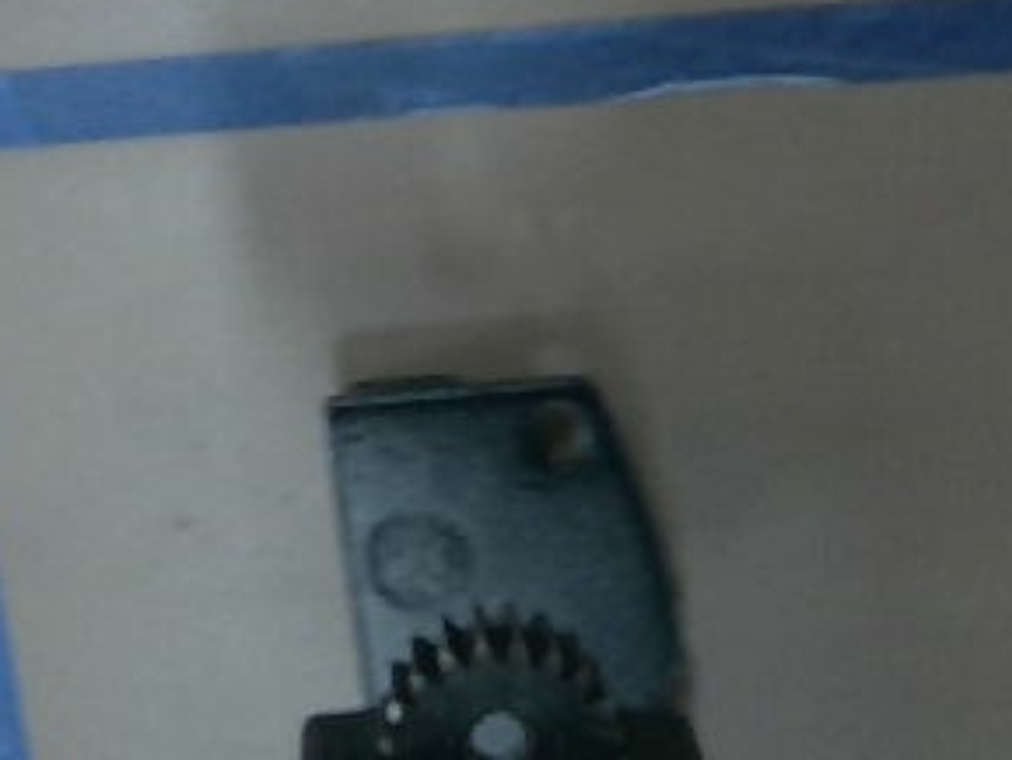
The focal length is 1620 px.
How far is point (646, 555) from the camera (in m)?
0.205
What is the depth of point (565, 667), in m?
0.157
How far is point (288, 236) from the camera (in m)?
0.206
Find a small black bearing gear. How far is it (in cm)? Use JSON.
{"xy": [502, 737], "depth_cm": 15.3}
